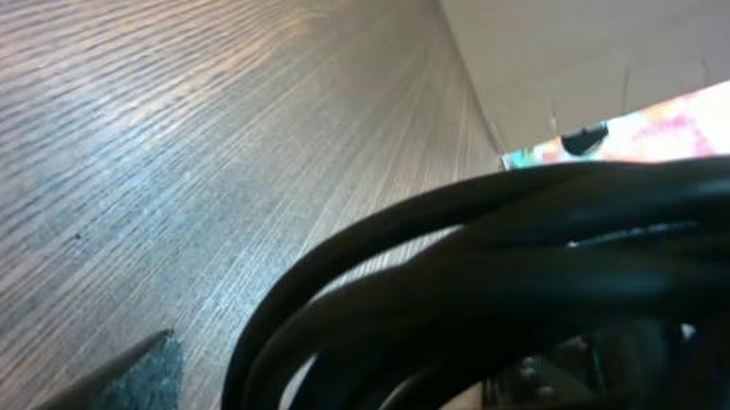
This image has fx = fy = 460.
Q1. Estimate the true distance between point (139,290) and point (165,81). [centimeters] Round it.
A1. 8 centimeters

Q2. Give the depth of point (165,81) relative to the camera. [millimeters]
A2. 170 millimeters

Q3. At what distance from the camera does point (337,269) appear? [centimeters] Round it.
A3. 8 centimeters

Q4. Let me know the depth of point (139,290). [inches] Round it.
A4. 5 inches

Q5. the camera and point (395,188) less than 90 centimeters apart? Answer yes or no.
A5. yes

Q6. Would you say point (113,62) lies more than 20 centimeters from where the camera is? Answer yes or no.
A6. no

